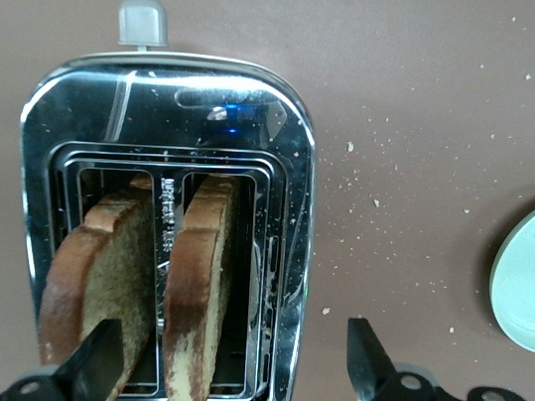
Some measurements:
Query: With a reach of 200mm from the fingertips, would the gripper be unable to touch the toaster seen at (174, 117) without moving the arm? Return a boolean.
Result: False
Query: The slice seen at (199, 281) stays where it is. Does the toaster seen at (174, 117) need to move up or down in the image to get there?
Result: Down
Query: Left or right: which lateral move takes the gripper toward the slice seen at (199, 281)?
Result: Left
